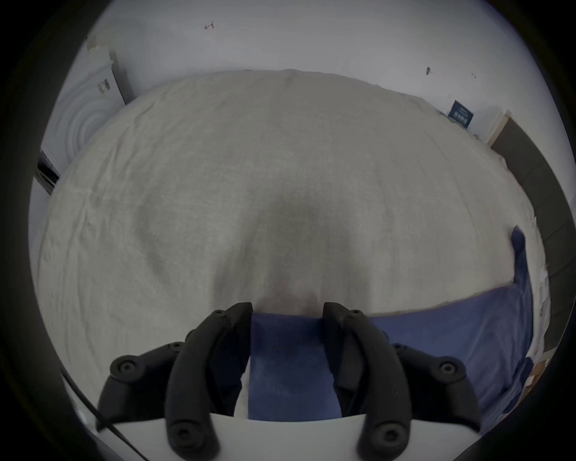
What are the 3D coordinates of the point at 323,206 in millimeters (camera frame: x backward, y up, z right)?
(-152, 22, 32)

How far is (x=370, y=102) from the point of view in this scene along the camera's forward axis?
300mm

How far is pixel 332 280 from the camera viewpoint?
0.408ft

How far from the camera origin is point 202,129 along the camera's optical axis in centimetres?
21.2

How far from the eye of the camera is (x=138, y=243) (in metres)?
0.13

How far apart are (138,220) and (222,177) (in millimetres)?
110

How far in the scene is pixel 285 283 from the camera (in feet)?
0.40

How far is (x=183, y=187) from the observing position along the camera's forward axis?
0.16 m

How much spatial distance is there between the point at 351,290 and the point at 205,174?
0.605 feet

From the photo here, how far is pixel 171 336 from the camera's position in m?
0.10

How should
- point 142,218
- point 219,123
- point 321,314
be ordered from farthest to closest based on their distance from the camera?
point 219,123, point 142,218, point 321,314

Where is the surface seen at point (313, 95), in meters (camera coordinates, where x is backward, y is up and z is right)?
(-0.287, 0.291, 0.054)

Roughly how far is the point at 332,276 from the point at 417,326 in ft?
0.33

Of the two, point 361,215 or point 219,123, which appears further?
point 219,123

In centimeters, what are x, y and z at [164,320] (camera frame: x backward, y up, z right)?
(-10.4, -7.5, -10.4)

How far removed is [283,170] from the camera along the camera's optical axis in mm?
170

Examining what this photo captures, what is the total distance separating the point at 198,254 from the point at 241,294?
5.0cm

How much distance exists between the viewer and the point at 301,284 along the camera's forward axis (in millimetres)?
122

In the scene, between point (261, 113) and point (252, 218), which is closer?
point (252, 218)

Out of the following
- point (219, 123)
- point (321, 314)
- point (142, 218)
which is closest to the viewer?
point (321, 314)

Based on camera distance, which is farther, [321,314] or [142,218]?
[142,218]

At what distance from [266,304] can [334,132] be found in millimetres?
230

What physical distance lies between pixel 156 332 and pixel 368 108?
0.48 metres
